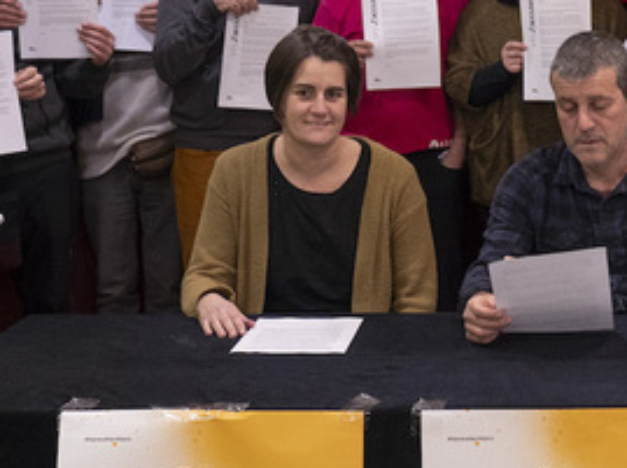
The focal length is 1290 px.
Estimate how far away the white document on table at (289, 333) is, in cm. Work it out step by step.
Edge pixels: (240, 338), (355, 336)
Real span: about 23.5 cm
Span in the image = sqrt((355 - 240)^2 + (338 - 336)^2) = 115 px
Depth = focal length * real span / span in the image = 1290 * 23.5 / 115 = 263.6 cm
